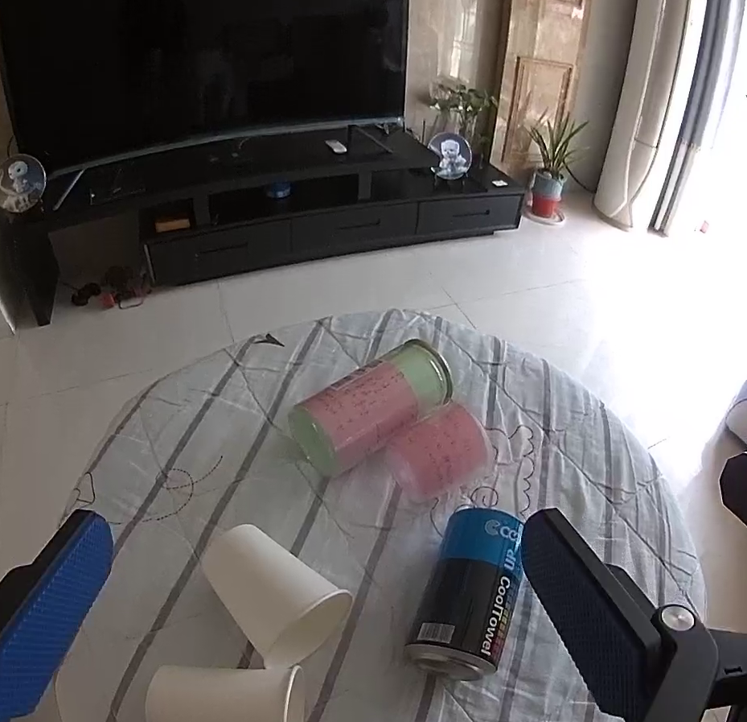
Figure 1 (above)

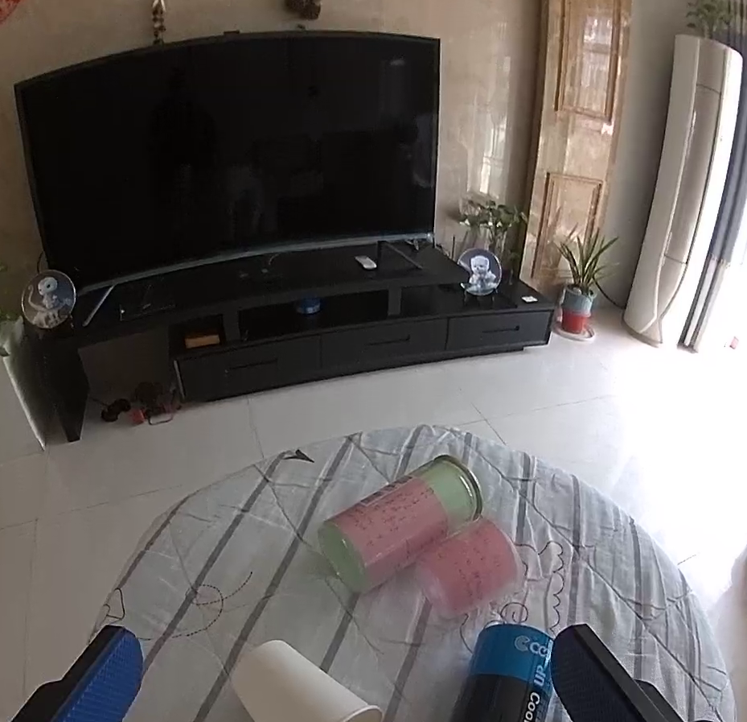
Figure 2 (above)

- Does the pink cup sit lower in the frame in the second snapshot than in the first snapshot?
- yes
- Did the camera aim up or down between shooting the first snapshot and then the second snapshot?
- up
